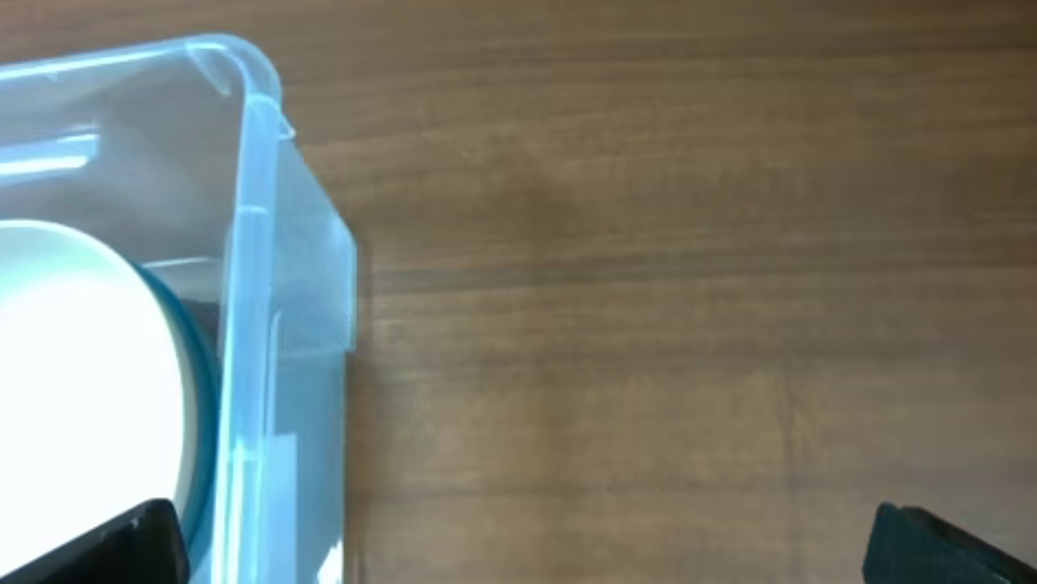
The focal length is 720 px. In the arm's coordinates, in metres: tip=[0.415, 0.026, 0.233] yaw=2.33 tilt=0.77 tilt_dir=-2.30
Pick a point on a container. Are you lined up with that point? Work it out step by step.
Container: pixel (126, 144)
Going straight down, the gripper lands at: (591, 528)
Offset right in the picture ≈ -0.189 m
Offset up in the picture ≈ 0.150 m
Picture right, in the arm's axes = (cos(yaw), sin(yaw)) = (cos(2.33), sin(2.33)) = (-0.688, 0.725)
Picture up, in the arm's axes = (-sin(yaw), cos(yaw)) = (-0.725, -0.688)
Move = offset right × picture right + offset up × picture up = -0.189 × (-0.688, 0.725) + 0.150 × (-0.725, -0.688) = (0.021, -0.240) m
Target = tip + move = (0.415, 0.026) + (0.021, -0.240) = (0.436, -0.214) m
Distance to move = √(0.021² + (-0.240)²) = 0.241 m
Lined up (within 0.02 m)? 0.241 ≥ 0.02, so no
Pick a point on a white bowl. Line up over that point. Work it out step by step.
White bowl: pixel (25, 391)
Going straight down, the gripper lands at: (591, 528)
Offset right in the picture ≈ -0.260 m
Offset up in the picture ≈ 0.058 m
Picture right, in the arm's axes = (cos(yaw), sin(yaw)) = (cos(2.33), sin(2.33)) = (-0.688, 0.725)
Picture up, in the arm's axes = (-sin(yaw), cos(yaw)) = (-0.725, -0.688)
Move = offset right × picture right + offset up × picture up = -0.260 × (-0.688, 0.725) + 0.058 × (-0.725, -0.688) = (0.137, -0.228) m
Target = tip + move = (0.415, 0.026) + (0.137, -0.228) = (0.552, -0.202) m
Distance to move = √(0.137² + (-0.228)²) = 0.266 m
Lined up to begin with (within 0.02 m)? 0.266 ≥ 0.02, so no
